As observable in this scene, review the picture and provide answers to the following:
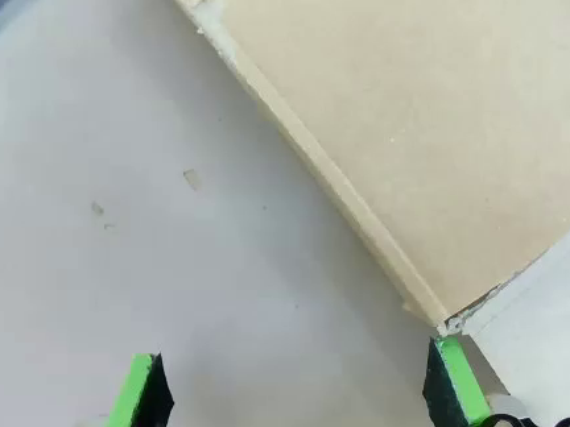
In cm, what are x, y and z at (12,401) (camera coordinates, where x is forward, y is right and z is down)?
(25.6, -17.4, 12.2)

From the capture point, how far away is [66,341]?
10.07 inches

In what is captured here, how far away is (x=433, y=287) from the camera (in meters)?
0.13

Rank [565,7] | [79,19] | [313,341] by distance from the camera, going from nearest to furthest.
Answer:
1. [565,7]
2. [313,341]
3. [79,19]

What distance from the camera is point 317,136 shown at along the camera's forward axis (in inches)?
5.52

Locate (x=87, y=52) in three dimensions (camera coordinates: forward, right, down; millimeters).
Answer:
(279, -126, -105)

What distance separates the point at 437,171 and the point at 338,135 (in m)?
0.03

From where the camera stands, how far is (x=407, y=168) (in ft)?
0.43

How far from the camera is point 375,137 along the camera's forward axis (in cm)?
13.4

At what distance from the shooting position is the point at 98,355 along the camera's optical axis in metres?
0.25

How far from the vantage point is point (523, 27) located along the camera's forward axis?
4.46 inches

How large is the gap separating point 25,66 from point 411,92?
274mm

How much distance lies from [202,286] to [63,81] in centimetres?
16.2

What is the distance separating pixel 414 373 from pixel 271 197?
0.12 metres

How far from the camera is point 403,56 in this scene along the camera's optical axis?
0.421ft

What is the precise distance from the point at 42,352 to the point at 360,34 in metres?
0.25

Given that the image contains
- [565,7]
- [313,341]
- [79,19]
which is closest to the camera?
[565,7]

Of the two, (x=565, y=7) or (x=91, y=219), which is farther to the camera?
(x=91, y=219)

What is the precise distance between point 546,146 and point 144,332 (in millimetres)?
217

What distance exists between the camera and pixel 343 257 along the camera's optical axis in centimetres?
24.1

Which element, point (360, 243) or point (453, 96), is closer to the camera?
point (453, 96)

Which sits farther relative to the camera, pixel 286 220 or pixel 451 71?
pixel 286 220

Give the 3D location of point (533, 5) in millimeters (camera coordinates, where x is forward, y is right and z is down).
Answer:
(111, 69, -57)
